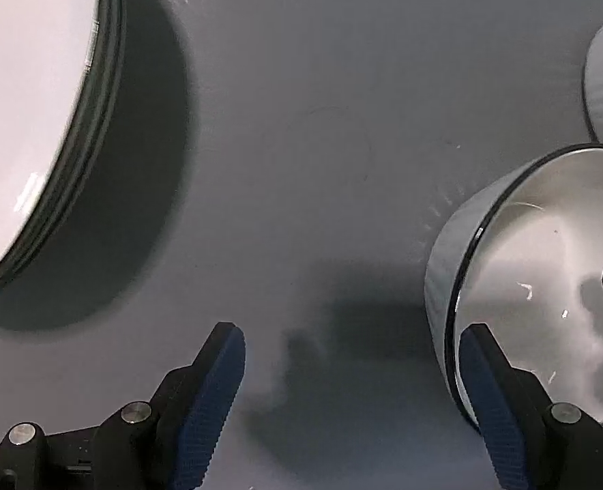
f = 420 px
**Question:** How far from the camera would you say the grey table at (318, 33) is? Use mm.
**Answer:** about 148 millimeters

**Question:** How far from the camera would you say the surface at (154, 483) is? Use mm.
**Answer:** about 65 millimeters

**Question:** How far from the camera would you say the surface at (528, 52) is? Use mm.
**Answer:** about 155 millimeters

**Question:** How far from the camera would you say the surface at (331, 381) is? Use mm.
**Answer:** about 171 millimeters

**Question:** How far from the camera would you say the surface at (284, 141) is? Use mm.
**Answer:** about 154 millimeters

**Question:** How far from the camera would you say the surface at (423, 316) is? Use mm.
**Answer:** about 170 millimeters

